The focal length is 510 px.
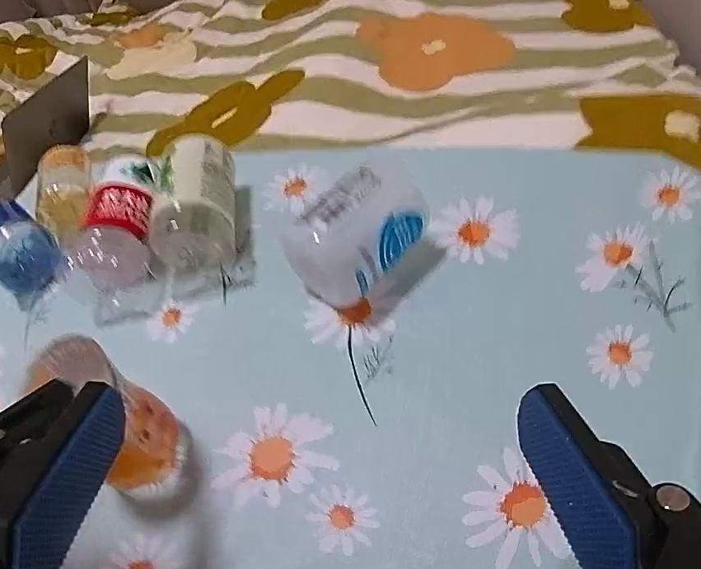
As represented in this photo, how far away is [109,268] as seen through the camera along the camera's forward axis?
325mm

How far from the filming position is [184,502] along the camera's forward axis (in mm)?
254

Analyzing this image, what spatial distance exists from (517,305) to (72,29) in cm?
170.3

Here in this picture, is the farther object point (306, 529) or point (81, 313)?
point (81, 313)

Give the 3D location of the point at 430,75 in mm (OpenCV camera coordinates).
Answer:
(140, -352, 801)

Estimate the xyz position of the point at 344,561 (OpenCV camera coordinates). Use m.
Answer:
(-0.001, 0.136, 0.222)

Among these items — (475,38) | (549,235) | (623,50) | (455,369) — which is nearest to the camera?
(455,369)

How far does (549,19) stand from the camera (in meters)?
0.839

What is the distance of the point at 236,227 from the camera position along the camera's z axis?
0.385m

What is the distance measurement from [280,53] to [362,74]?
0.701ft

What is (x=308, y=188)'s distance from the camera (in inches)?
15.58

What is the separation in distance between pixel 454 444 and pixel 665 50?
2.614 feet

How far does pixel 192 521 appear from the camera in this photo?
247mm

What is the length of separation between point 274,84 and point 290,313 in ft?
2.109

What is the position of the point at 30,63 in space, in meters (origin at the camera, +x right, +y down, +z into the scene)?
(-0.855, -0.584, 1.062)

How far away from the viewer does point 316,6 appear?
1.053 m

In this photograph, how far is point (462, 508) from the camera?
229 mm

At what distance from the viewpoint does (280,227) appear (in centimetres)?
37.5

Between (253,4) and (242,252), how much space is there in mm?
1113

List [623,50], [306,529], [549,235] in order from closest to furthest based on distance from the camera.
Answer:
[306,529], [549,235], [623,50]

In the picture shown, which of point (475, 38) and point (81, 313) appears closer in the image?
point (81, 313)

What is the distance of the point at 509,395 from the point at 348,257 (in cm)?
11.7

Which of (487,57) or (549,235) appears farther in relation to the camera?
(487,57)
